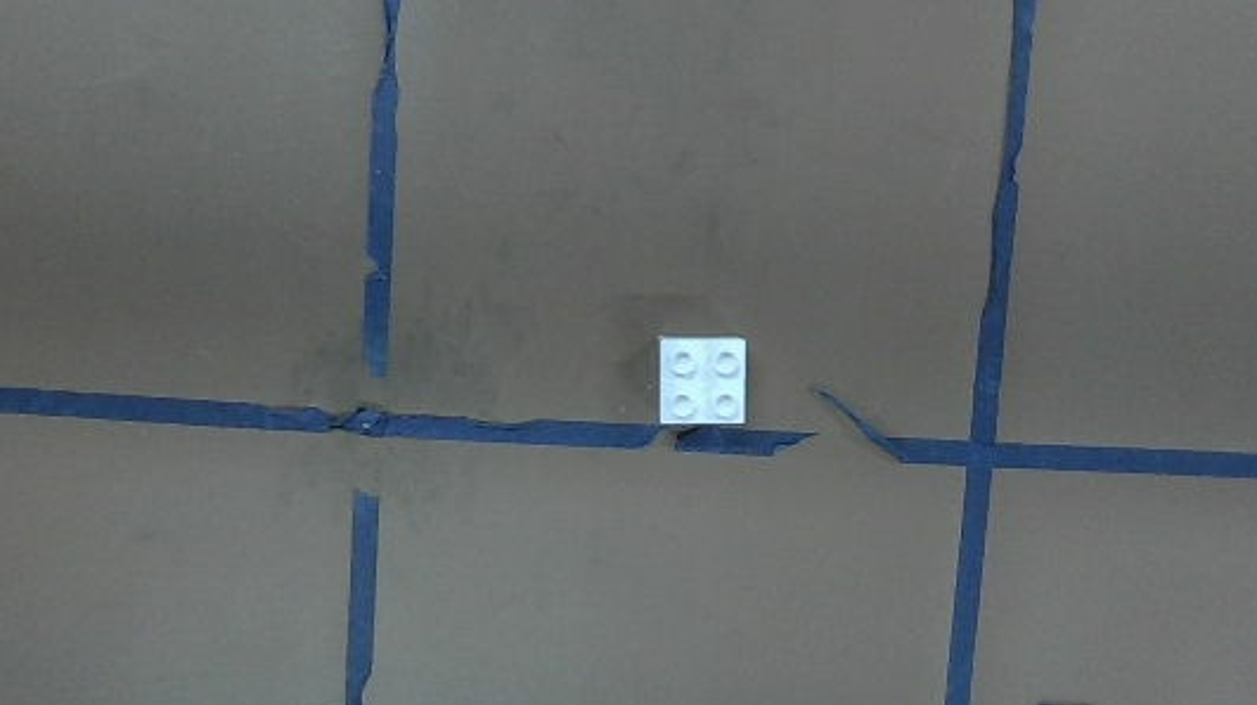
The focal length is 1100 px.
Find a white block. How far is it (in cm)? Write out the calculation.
Position in the image: (704, 370)
Edges: (703, 339), (703, 424)
Apparent span = 424 - 339 = 85 px
Real span ≈ 3.2 cm
Distance from the camera = focal length · real span / apparent span = 1100 · 3.2 / 85 = 41.4 cm
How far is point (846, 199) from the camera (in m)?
0.42
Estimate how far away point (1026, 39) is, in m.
0.42
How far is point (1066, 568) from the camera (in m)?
0.44
